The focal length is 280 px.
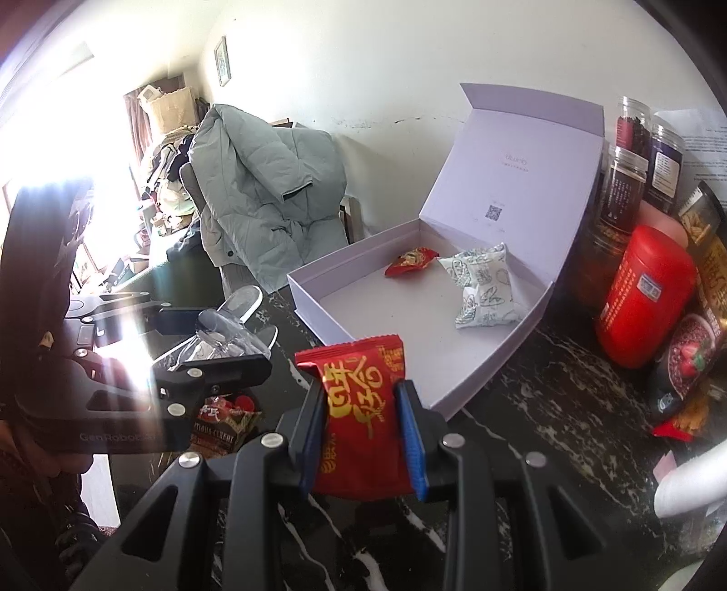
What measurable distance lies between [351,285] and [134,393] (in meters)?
0.316

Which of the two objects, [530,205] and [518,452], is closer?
[518,452]

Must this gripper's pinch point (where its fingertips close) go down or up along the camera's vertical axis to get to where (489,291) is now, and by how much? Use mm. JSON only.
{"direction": "up", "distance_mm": 61}

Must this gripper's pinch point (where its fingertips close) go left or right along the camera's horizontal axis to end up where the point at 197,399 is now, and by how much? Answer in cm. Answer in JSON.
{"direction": "left", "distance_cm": 7.1}

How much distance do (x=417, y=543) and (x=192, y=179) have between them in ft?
2.999

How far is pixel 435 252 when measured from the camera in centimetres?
38.1

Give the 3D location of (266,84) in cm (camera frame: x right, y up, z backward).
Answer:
(-45.9, 112.1, -95.8)

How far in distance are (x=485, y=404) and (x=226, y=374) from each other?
220 millimetres

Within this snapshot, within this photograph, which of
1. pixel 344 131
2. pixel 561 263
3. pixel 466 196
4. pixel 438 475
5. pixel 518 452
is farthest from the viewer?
pixel 344 131

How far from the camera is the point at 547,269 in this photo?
0.882ft

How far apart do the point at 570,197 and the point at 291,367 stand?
386 millimetres

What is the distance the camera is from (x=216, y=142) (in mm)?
632

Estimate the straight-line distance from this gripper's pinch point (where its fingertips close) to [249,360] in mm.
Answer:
62

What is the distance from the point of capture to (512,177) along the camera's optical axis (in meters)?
0.300

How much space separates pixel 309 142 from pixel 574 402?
957 mm

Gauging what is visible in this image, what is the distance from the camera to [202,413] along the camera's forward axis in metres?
0.189

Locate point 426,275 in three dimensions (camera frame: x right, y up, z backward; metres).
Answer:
(0.091, 0.055, -0.380)

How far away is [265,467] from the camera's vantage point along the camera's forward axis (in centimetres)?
6.4

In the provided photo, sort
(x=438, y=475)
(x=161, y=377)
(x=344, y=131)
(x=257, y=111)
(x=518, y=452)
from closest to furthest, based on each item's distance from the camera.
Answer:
(x=438, y=475)
(x=161, y=377)
(x=518, y=452)
(x=344, y=131)
(x=257, y=111)

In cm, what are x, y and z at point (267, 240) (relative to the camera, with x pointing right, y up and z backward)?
(-26.1, 20.8, -73.5)

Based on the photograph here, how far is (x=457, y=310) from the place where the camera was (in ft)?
1.062

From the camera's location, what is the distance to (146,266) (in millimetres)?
1824

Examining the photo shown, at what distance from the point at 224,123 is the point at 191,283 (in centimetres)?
59.3

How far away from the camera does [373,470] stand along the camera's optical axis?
98 millimetres

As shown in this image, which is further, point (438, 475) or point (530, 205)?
point (530, 205)

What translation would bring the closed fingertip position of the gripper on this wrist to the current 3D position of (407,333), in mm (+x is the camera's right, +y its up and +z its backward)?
(50, 16, -175)

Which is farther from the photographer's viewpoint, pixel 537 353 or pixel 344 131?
pixel 344 131
